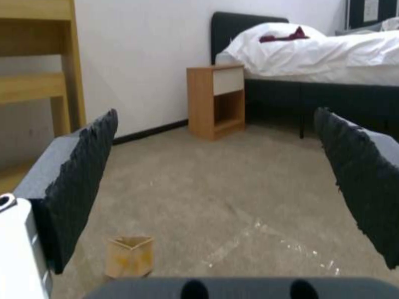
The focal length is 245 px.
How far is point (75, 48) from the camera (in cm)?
129.2
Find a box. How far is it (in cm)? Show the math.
Position in the image: (129, 255)
Opposite edges: (106, 257), (153, 257)
Span in pixels = 153 - 106 = 47 px
Physical span ≈ 14.9 cm
Depth = focal length · physical span / span in pixels = 245 · 14.9 / 47 = 77.7 cm
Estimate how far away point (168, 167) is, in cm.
154.3
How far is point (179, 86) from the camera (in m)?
2.350
